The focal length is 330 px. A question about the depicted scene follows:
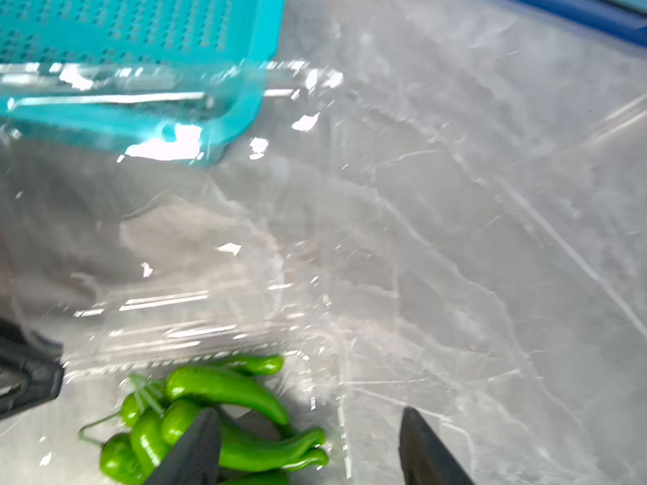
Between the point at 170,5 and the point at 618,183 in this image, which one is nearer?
the point at 170,5

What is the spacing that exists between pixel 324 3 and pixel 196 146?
25.1cm

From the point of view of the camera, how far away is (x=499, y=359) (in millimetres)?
284

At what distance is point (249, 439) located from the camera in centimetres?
20.4

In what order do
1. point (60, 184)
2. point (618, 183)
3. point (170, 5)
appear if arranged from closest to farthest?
point (60, 184)
point (170, 5)
point (618, 183)

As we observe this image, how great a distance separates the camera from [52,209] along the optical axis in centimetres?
24.5

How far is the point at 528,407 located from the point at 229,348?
247 mm

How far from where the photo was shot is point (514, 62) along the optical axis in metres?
0.37

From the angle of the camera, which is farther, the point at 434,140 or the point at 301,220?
the point at 434,140

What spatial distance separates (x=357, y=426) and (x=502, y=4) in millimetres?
446

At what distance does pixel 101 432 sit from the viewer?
0.22m

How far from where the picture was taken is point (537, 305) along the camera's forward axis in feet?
0.99

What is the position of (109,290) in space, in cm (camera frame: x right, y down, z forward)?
(-16.1, 3.4, 23.9)

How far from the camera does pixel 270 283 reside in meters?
0.26

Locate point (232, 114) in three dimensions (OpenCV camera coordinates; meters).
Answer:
(-0.051, -0.067, 0.181)

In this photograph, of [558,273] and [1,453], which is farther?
[558,273]

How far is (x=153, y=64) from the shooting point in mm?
284

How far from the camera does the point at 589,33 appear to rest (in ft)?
1.33

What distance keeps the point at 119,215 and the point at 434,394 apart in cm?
28.3

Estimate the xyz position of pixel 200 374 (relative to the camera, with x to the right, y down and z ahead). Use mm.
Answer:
(-78, 77, 203)

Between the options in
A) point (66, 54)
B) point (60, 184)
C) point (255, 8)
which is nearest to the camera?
point (255, 8)

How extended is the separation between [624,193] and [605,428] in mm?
216

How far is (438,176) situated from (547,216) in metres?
0.11
